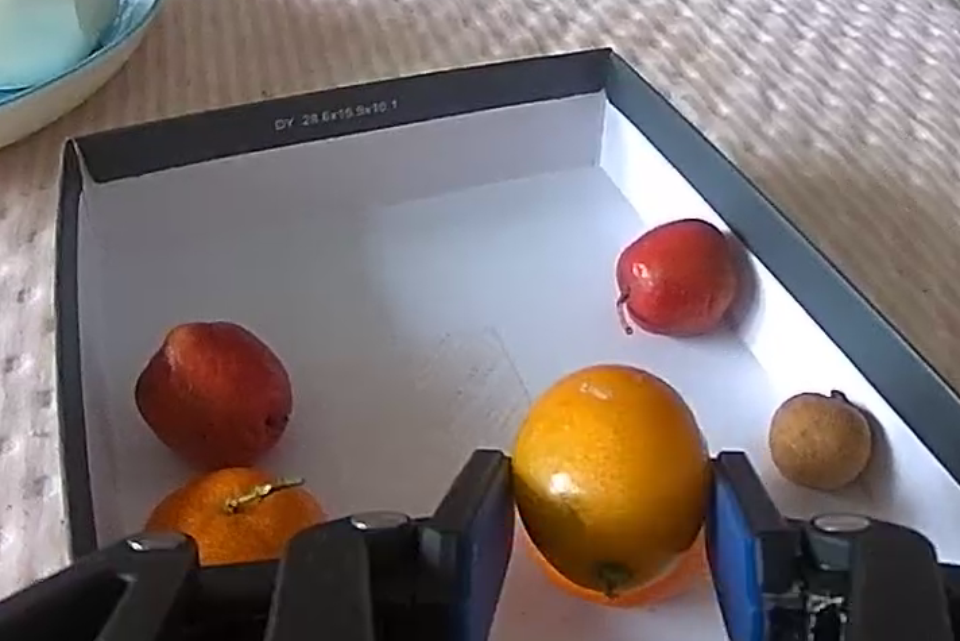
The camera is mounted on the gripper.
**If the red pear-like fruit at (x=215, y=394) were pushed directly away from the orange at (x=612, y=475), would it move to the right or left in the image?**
left

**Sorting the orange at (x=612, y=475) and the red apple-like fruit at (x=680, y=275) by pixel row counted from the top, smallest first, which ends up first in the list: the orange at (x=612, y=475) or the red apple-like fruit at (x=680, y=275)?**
the red apple-like fruit

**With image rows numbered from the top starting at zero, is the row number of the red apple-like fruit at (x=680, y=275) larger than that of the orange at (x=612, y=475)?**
no

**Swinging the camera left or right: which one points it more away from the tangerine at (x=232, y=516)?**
right

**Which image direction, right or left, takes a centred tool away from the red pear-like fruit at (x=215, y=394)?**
right

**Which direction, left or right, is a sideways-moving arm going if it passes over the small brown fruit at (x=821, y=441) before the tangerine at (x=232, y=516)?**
left

